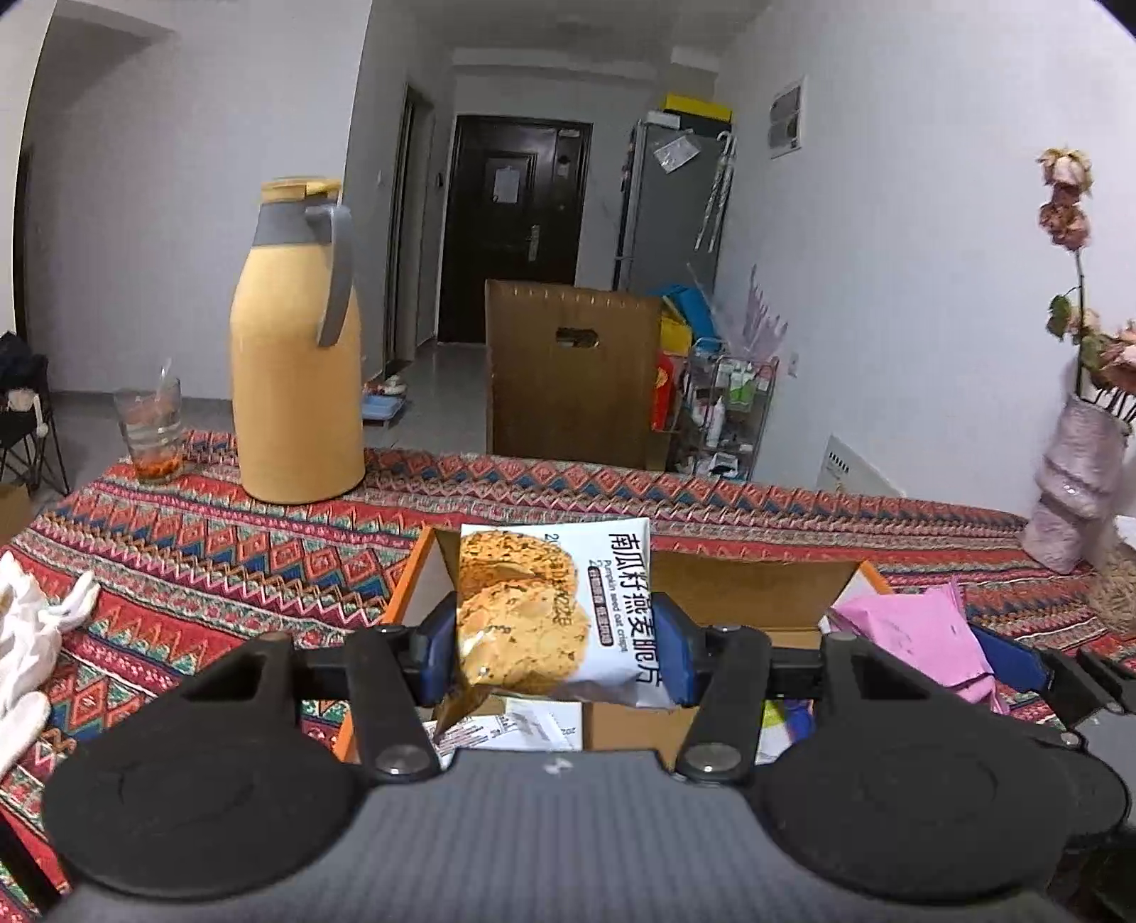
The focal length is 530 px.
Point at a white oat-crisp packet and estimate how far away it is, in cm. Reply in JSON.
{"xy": [553, 610], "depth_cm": 13.6}
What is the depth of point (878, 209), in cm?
118.6
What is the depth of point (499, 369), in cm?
106.6
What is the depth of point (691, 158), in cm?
250.0
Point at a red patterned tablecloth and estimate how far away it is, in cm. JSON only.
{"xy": [211, 553], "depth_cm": 38.3}
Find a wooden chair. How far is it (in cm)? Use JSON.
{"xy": [572, 376], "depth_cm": 111.1}
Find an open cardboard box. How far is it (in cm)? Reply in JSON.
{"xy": [752, 590], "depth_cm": 36.5}
